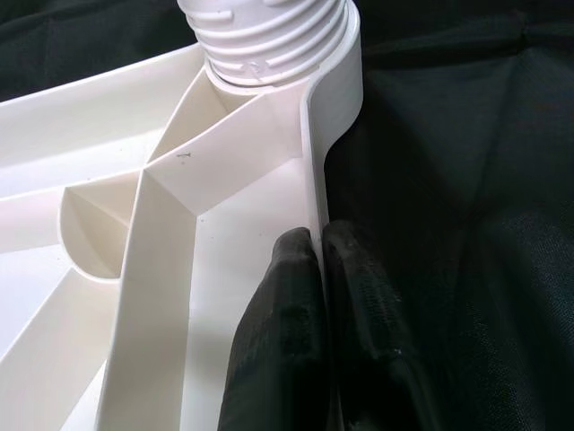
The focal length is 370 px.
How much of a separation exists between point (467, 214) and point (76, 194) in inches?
6.33

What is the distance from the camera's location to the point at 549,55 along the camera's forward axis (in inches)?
5.86

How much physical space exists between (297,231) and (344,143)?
86mm

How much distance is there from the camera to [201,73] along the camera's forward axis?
0.174m

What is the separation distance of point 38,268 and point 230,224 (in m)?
0.106

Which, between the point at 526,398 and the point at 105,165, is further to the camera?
the point at 105,165

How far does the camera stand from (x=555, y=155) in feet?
0.421

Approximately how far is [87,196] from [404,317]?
0.496 feet

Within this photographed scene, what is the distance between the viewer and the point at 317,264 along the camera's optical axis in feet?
0.247

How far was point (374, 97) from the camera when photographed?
0.168m

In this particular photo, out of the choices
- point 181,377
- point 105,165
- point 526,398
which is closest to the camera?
point 526,398

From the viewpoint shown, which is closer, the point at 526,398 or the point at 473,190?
the point at 526,398

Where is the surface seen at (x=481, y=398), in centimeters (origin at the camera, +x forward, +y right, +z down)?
(9.9, 5.2, 5.0)

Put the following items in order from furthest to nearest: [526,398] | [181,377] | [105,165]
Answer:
[105,165] → [181,377] → [526,398]

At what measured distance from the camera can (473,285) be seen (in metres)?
0.115

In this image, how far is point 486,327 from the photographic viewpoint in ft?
0.352

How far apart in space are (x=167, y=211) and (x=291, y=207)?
5.2cm

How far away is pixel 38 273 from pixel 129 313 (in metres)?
0.100

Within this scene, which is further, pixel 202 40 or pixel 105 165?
pixel 105 165

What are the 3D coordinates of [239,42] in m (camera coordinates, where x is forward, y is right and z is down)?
(0.122, -0.017, -0.058)

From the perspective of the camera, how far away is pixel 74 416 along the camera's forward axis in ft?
0.447

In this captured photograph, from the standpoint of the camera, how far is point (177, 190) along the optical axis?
0.158 meters

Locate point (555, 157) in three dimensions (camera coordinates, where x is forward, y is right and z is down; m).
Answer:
(0.128, 0.094, -0.020)
